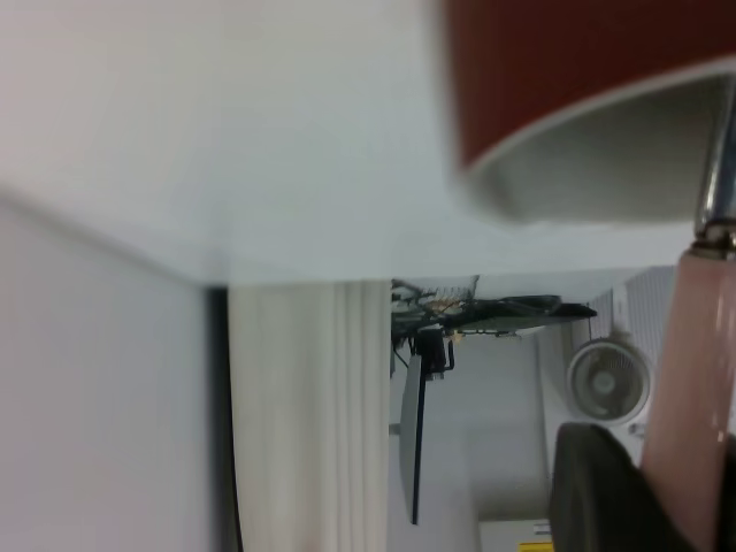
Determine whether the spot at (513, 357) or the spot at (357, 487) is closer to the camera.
spot at (357, 487)

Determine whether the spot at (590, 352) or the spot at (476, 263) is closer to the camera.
spot at (476, 263)

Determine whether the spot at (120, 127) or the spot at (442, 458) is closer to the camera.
spot at (120, 127)

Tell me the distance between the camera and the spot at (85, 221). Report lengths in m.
0.473

